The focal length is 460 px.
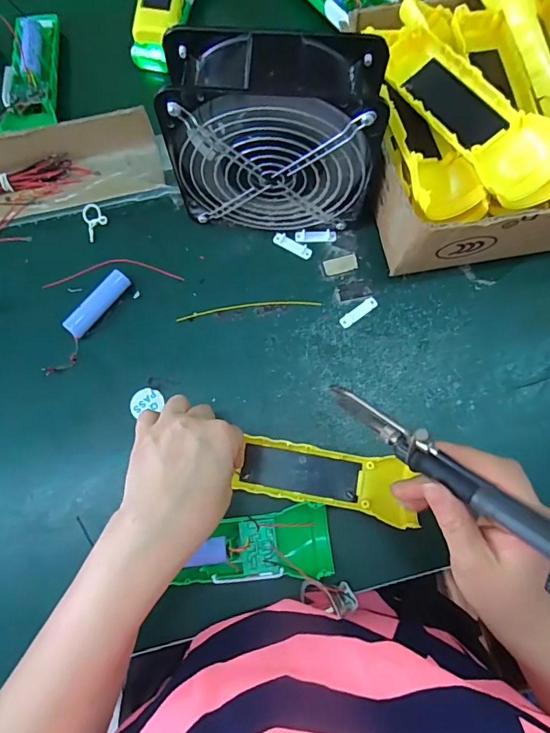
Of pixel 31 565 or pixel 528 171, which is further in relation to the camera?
pixel 31 565

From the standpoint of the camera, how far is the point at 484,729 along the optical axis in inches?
7.78

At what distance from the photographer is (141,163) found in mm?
437

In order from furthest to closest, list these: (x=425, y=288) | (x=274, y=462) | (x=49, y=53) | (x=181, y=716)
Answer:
(x=49, y=53), (x=425, y=288), (x=274, y=462), (x=181, y=716)

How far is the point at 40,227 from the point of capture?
1.408 feet

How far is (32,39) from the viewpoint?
0.463 meters

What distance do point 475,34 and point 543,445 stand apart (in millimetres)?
345

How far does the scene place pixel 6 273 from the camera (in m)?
0.414

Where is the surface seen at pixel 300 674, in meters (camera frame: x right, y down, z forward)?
(0.013, 0.157, 0.235)

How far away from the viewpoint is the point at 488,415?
1.251ft

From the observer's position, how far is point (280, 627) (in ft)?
0.912

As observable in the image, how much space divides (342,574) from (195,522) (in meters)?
0.143

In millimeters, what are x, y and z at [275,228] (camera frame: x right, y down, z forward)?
(1, -127, 423)

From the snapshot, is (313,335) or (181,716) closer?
(181,716)

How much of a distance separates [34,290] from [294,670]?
363 millimetres

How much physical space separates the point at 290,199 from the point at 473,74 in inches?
6.09

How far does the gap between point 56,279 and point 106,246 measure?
0.054m

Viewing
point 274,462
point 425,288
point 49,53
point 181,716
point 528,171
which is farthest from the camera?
point 49,53

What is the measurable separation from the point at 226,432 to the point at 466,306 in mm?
249

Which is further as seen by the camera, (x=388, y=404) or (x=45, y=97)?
(x=45, y=97)

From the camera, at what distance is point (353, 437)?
375 mm

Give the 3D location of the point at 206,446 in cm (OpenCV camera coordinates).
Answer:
(-4.2, 4.9, 28.1)

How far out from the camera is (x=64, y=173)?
43.1 centimetres
